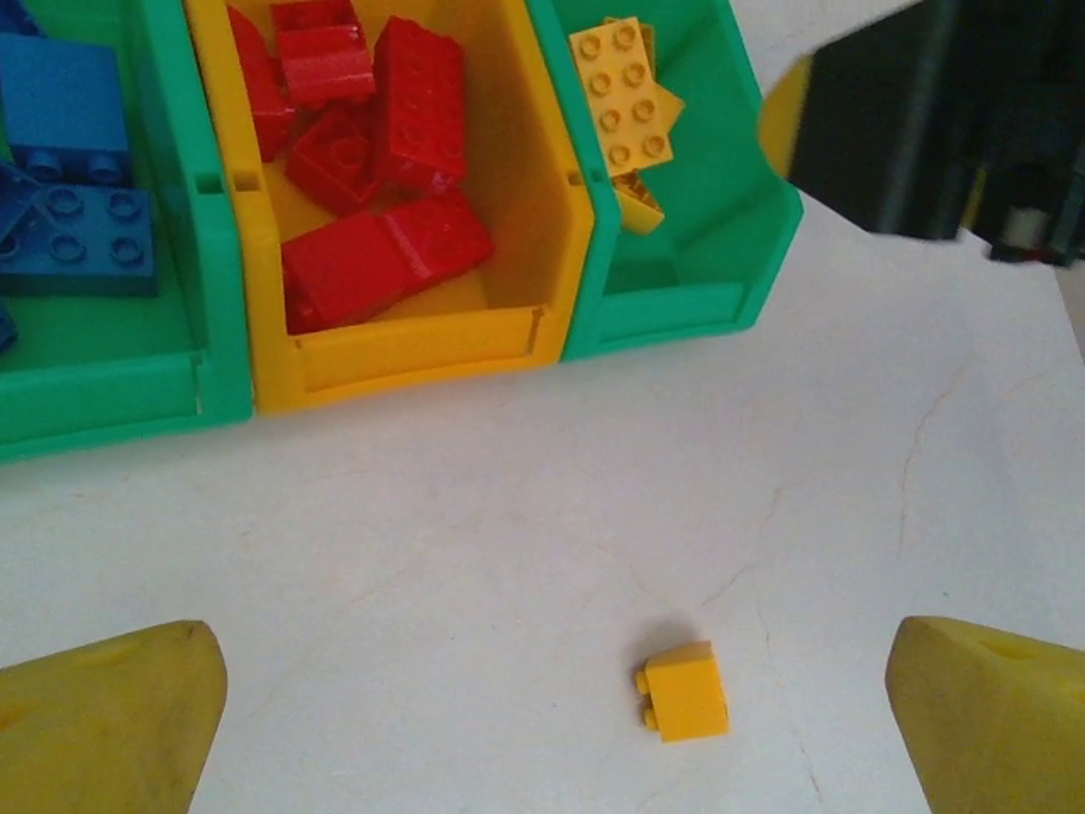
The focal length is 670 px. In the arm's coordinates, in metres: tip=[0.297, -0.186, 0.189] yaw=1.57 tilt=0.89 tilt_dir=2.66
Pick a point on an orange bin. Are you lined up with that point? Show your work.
Orange bin: pixel (407, 348)
Spot straight below the gripper: (314, 636)
Error right in the picture ≈ 0.014 m
Error up in the picture ≈ 0.097 m
Picture right, in the arm's axes = (cos(yaw), sin(yaw)) = (cos(1.57), sin(1.57)) = (0.001, 1.000)
Picture up, in the arm's axes = (-sin(yaw), cos(yaw)) = (-1.000, 0.001)
Move = error right × picture right + error up × picture up = 0.014 × (0.001, 1.000) + 0.097 × (-1.000, 0.001) = (-0.097, 0.014) m
Goal = tip + move = (0.297, -0.186) + (-0.097, 0.014) = (0.200, -0.172) m
Length of the move = √((-0.097)² + 0.014²) = 0.098 m
Lined up (within 0.02 m)? 0.098 ≥ 0.02, so no
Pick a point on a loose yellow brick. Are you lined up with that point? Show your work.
Loose yellow brick: pixel (687, 696)
Spot straight below the gripper: (314, 636)
Error right in the picture ≈ 0.152 m
Error up in the picture ≈ -0.026 m
Picture right, in the arm's axes = (cos(yaw), sin(yaw)) = (cos(1.57), sin(1.57)) = (0.001, 1.000)
Picture up, in the arm's axes = (-sin(yaw), cos(yaw)) = (-1.000, 0.001)
Move = error right × picture right + error up × picture up = 0.152 × (0.001, 1.000) + (-0.026) × (-1.000, 0.001) = (0.026, 0.152) m
Goal = tip + move = (0.297, -0.186) + (0.026, 0.152) = (0.323, -0.034) m
Length of the move = √(0.026² + 0.152²) = 0.154 m
Lined up (within 0.02 m)? 0.154 ≥ 0.02, so no
